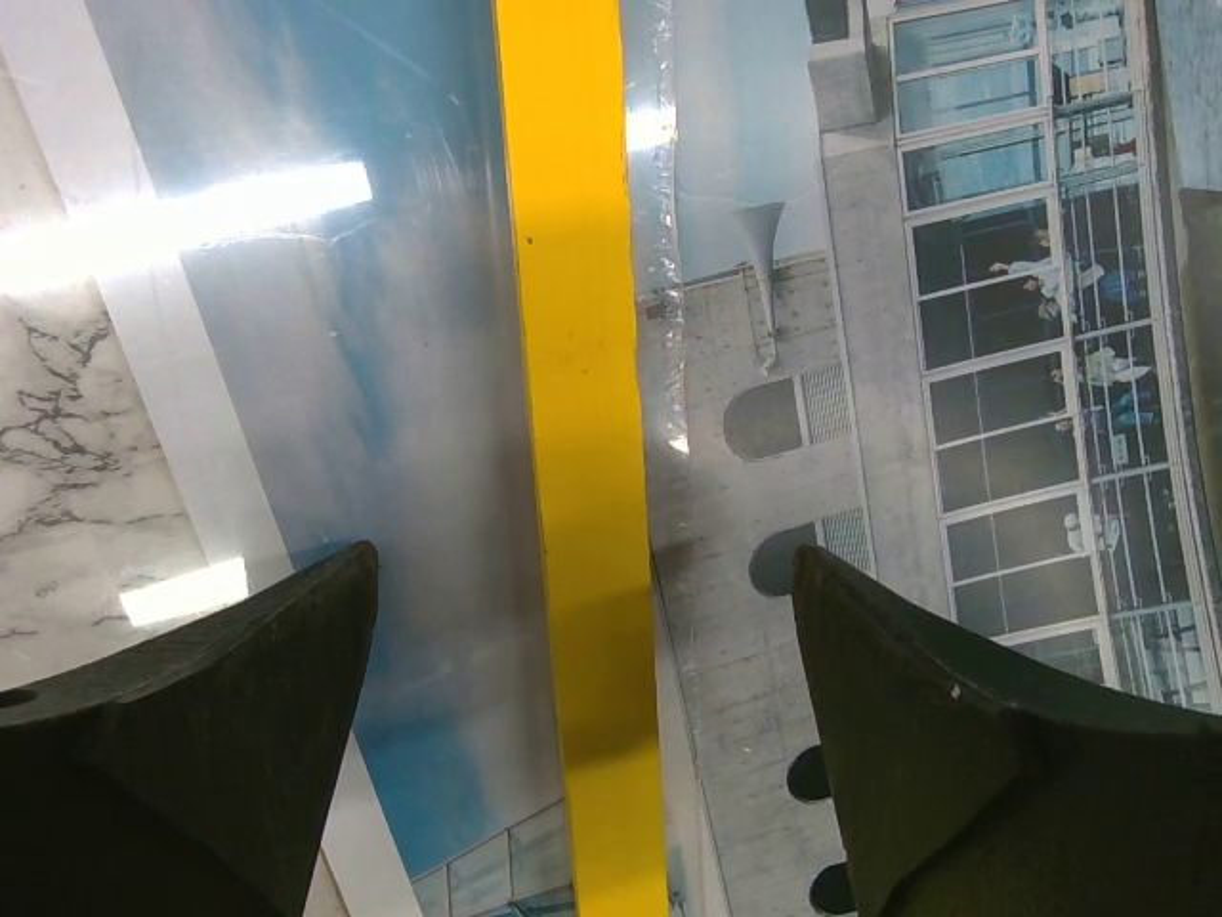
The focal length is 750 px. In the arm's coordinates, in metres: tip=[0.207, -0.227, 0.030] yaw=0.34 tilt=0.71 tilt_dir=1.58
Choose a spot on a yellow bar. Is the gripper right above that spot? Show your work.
Yellow bar: at (562, 58)
Spot straight below the gripper: (583, 562)
Error right in the image ~ -0.003 m
Error up in the image ~ 0.090 m
Image right, in the arm's axes = (cos(yaw), sin(yaw)) = (cos(0.34), sin(0.34)) = (0.943, 0.333)
Image up, in the arm's axes = (-sin(yaw), cos(yaw)) = (-0.333, 0.943)
Move = error right * image right + error up * image up = -0.003 * (0.943, 0.333) + 0.090 * (-0.333, 0.943) = (-0.033, 0.084) m
Goal = tip + move = (0.207, -0.227) + (-0.033, 0.084) = (0.174, -0.143) m
Length of the move = sqrt((-0.033)**2 + 0.084**2) = 0.090 m
Lined up (within 0.02 m)? 0.090 >= 0.02, so no
